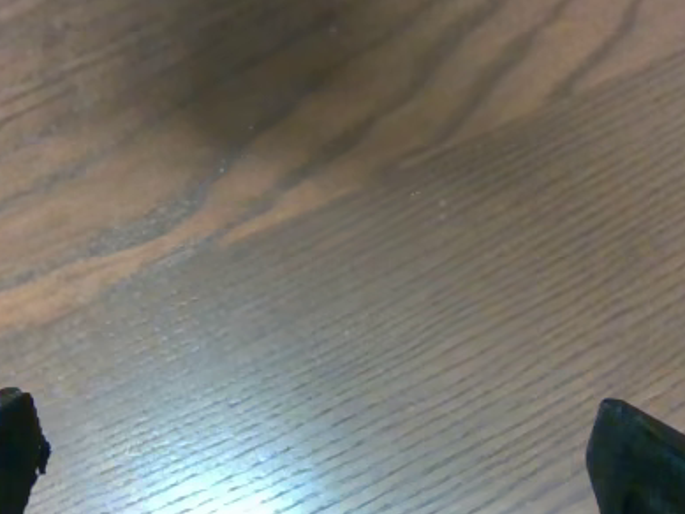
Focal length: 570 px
Question: Estimate how far the surface at <469, 168> lies from the surface at <2, 495> in the physical scene. Report lengths in inches.
Answer: 7.4 inches

Question: Is the surface at <161, 127> less than 5.6 inches out from the lens? True or false?
Answer: false

Question: Give me the difference in range between the surface at <110, 176> and the surface at <2, 495>, the first being farther. Report lengths in inches.
Answer: 5.0 inches

Question: Under 20 inches from the camera, the surface at <469, 168>? True or false?
Answer: true

Question: What is the depth value of the surface at <51, 411>? Report lengths in inches.
Answer: 8.4 inches

